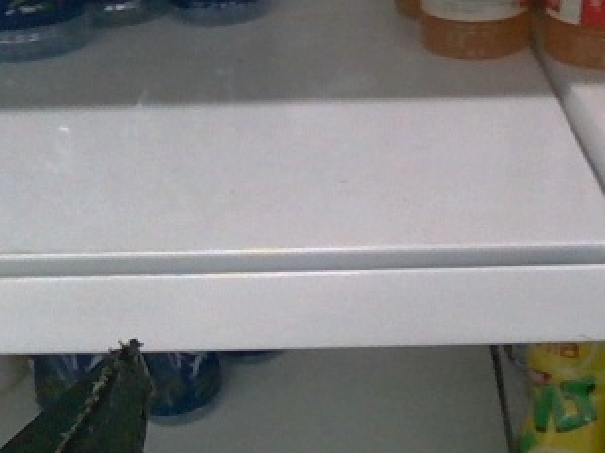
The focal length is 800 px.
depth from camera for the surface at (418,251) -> 27.7cm or so.
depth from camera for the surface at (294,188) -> 32.5cm or so.
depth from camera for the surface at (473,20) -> 42.3cm or so.
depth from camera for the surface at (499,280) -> 27.2cm or so.
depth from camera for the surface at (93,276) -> 29.4cm or so.
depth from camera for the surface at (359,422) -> 61.4cm or so.
